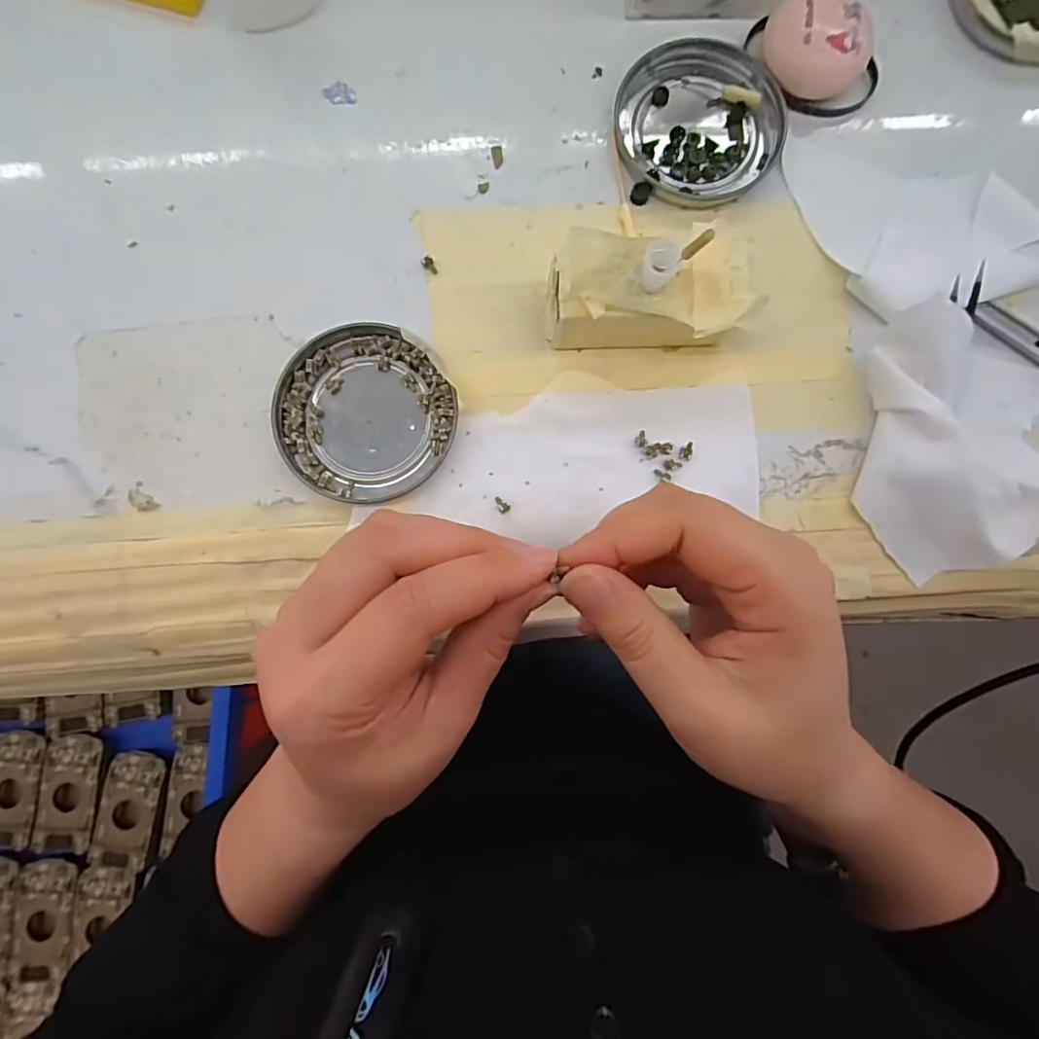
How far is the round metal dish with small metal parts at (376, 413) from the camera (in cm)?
24.7
